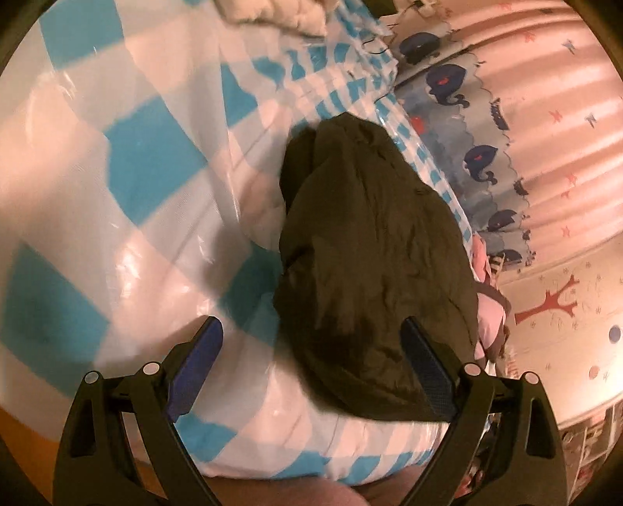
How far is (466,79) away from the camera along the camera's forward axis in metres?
0.698

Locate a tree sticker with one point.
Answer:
[552, 303]

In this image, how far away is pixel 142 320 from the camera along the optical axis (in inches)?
3.12

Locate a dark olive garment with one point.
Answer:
(369, 269)

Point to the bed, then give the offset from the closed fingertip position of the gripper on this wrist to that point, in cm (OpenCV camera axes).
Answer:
(127,242), offset (-7.6, -3.9, -5.1)

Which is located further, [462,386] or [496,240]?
[496,240]

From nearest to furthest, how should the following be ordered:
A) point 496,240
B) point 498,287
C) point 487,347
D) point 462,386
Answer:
point 462,386, point 487,347, point 496,240, point 498,287

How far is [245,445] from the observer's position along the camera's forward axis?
0.099 meters

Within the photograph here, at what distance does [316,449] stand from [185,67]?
10.52 inches

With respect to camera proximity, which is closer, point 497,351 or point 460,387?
point 460,387

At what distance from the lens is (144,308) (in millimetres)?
81

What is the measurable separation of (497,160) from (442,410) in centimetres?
139.3

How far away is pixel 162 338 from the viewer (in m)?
0.085

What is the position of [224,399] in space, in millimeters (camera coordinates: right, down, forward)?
(-44, 75, 100)

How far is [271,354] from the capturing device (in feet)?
0.422

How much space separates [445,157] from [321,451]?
1305mm

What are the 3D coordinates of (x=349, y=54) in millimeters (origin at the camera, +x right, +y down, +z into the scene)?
(99, -488, 432)

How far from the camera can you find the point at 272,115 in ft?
0.654

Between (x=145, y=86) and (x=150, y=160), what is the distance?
0.044m

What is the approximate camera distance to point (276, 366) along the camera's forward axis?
128mm

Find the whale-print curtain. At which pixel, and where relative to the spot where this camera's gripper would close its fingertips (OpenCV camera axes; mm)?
(468,127), offset (777, -646, 728)
